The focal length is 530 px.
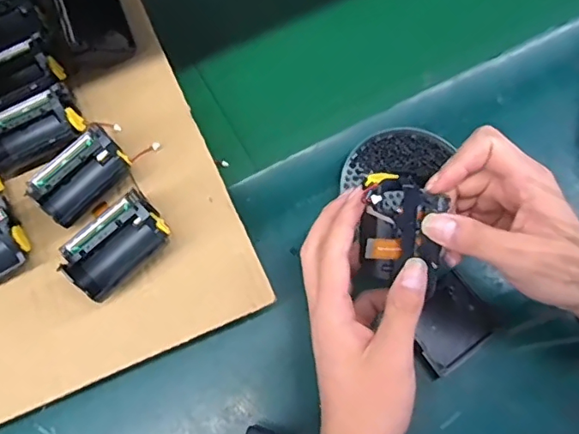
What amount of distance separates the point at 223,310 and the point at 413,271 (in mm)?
138

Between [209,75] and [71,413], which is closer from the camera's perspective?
[71,413]

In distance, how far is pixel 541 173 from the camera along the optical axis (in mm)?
322

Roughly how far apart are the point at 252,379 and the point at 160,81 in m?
0.258

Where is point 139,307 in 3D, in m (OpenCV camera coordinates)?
(-0.107, 0.064, 0.379)

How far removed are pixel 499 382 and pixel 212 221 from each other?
255 millimetres

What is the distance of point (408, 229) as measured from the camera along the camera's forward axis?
1.083 ft

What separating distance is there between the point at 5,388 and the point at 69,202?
0.136m

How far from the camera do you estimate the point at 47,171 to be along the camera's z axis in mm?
398

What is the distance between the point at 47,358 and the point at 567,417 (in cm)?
38.5

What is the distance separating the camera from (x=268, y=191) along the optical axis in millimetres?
465

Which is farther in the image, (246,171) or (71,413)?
(246,171)

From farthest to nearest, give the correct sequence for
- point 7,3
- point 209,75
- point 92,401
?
point 209,75, point 7,3, point 92,401

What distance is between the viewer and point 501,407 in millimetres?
413

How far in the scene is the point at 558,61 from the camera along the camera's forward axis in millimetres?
528

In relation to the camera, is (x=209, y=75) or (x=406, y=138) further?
(x=209, y=75)

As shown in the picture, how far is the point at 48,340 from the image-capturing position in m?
0.370

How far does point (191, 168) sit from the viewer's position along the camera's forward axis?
42.3 centimetres

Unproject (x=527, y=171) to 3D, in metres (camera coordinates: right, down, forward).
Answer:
(0.142, -0.027, 0.317)

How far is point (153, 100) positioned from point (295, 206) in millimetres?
149

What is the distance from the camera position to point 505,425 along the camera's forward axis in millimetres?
411

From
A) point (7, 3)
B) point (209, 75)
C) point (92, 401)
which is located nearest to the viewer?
point (92, 401)

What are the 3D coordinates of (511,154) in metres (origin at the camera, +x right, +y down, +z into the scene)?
(0.131, -0.037, 0.315)
